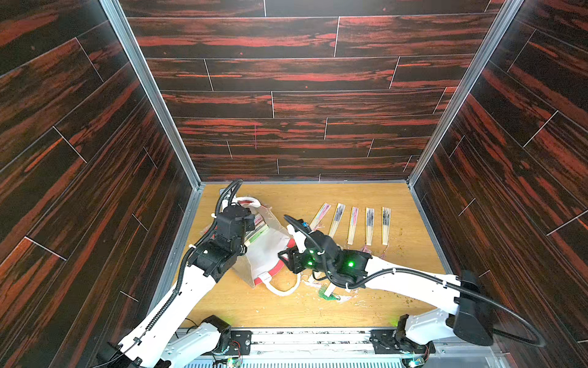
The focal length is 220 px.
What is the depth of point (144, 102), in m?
0.84
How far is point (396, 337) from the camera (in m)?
0.67
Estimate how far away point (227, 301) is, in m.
0.84
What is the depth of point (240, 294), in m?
0.85
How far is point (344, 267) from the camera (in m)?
0.54
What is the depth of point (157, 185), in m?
0.91
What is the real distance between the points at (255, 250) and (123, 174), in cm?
53.6
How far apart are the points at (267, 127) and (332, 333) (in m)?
0.85
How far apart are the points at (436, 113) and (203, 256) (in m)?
1.05
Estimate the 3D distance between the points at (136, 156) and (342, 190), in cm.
90.9
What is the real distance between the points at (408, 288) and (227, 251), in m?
0.41
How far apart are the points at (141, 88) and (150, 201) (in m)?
0.42
